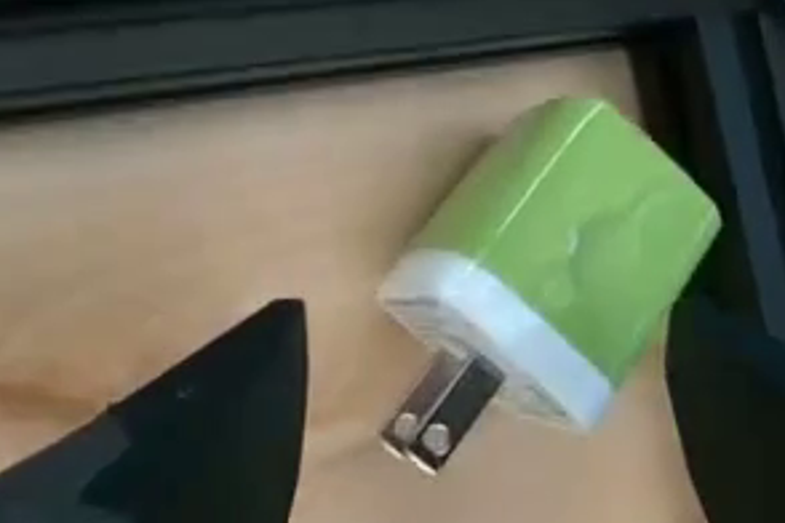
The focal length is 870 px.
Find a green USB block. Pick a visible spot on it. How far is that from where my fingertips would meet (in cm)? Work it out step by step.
Where the fingertips would meet: at (493, 337), depth ≈ 10.9 cm
Green USB block: at (532, 286), depth ≈ 11.5 cm
Ahead = object depth - fingertip depth = 11.5 - 10.9 = 0.6 cm
Right of the fingertips ≈ 0.6 cm
Down from the fingertips ≈ -0.6 cm
Total distance = √(ahead² + right² + down²) = √(0.6² + 0.6² + (-0.6)²) = 1.0 cm
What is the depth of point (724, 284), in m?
0.143
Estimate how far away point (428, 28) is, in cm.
12.8
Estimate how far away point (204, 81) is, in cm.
11.9
